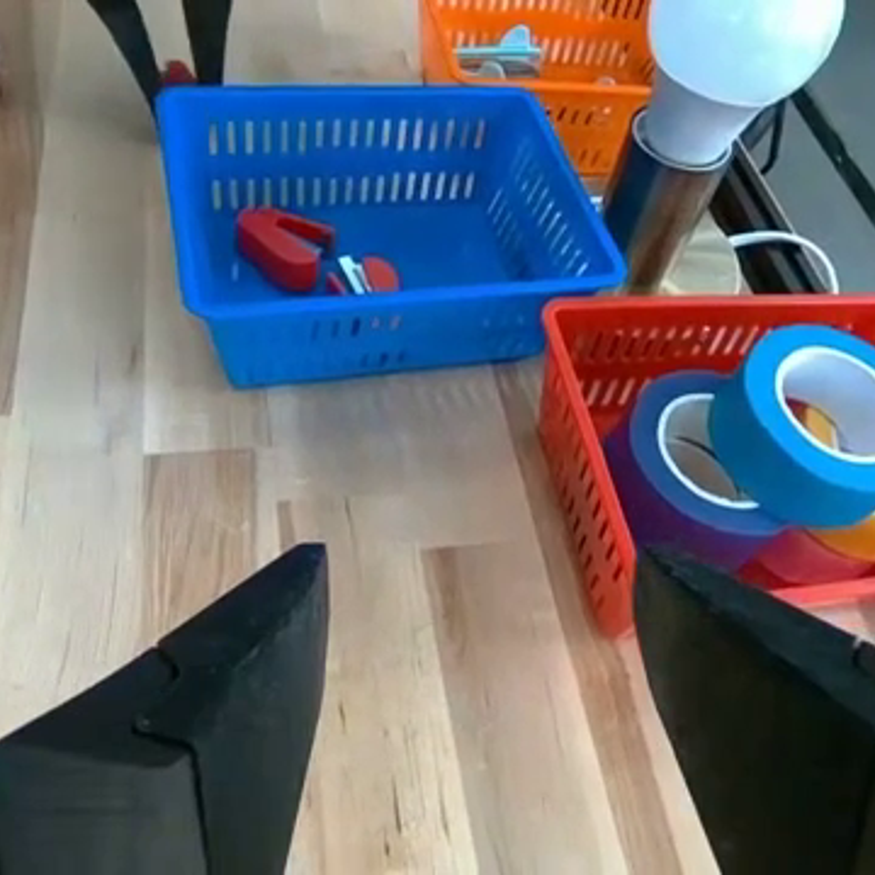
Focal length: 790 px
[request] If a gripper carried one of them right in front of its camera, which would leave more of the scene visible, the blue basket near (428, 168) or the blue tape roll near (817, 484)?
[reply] The blue tape roll.
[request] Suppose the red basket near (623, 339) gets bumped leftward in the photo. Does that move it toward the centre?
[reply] Yes.
